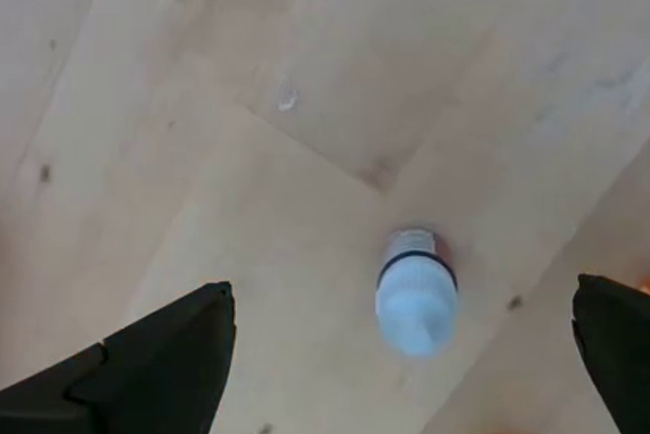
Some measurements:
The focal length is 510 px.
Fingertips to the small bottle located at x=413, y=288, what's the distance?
That's about 0.8 cm.
